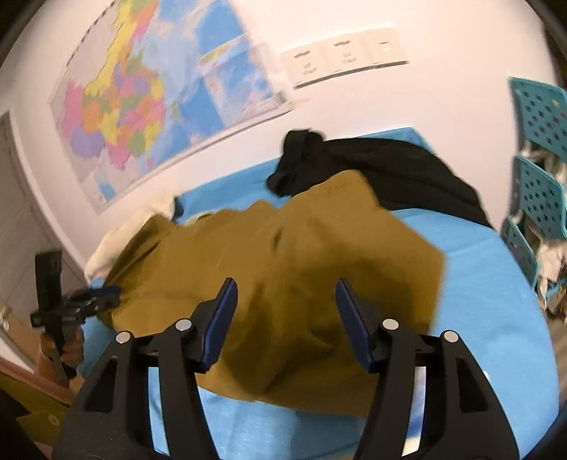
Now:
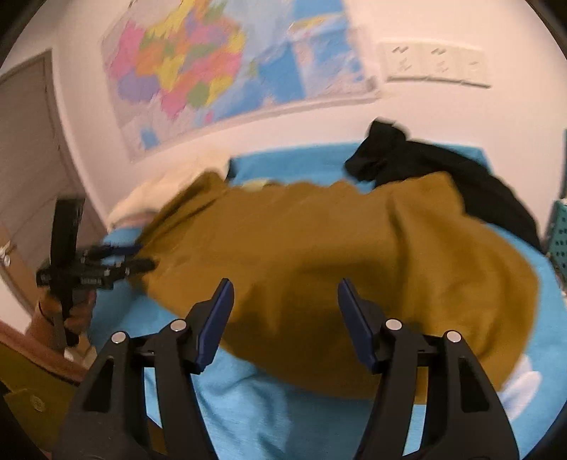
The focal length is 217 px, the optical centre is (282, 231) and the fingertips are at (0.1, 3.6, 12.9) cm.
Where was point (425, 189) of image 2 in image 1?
[328, 193]
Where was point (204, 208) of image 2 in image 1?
[150, 251]
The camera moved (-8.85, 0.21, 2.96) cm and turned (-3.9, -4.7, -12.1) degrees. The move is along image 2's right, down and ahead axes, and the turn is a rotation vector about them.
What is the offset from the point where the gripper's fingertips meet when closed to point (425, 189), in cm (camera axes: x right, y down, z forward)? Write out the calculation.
Same point in image 1: (328, 193)
Lens distortion: too large to triangulate
Estimated depth ≈ 22.9 cm
Right of the camera ≈ 18.2 cm
Down from the camera ≈ -5.3 cm
From the fingertips = (right, down, depth) - fingertips = (18.2, -5.3, 22.9) - (0.1, 3.6, 12.9) = (18.1, -8.9, 10.0) cm
Would the fingertips close on that exact spot? no
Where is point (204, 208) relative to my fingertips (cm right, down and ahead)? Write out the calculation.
Same point in image 1: (150, 251)
Lens distortion: too large to triangulate
Estimated depth ≈ 34.6 cm
Right of the camera ≈ -13.1 cm
Down from the camera ≈ -3.8 cm
From the fingertips = (right, down, depth) - fingertips = (-13.1, -3.8, 34.6) - (0.1, 3.6, 12.9) = (-13.2, -7.4, 21.7) cm
Would the fingertips close on that exact spot? no
